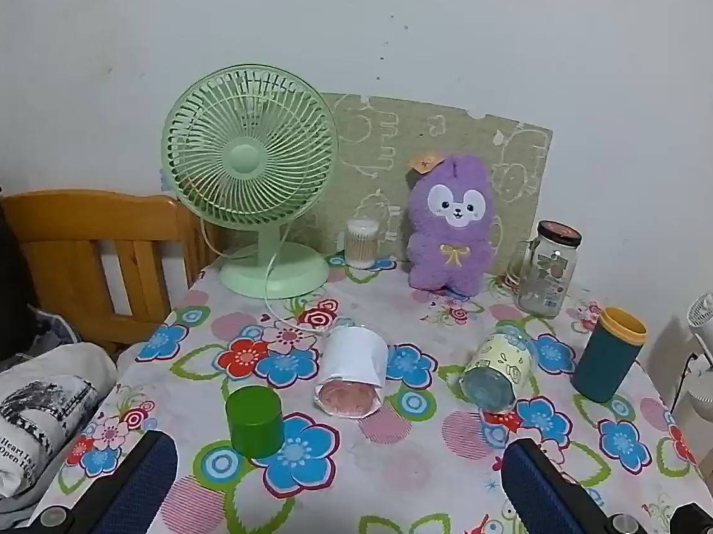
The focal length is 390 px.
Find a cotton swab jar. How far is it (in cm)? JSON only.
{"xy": [362, 243], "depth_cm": 64.5}
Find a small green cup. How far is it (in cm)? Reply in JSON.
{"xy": [255, 422], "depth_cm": 32.0}
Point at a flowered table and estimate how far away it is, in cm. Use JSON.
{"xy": [333, 515], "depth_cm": 29.6}
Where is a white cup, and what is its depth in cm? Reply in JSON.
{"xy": [355, 373], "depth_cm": 35.9}
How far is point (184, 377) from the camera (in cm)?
42.2
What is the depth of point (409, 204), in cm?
60.2
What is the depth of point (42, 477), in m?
0.389
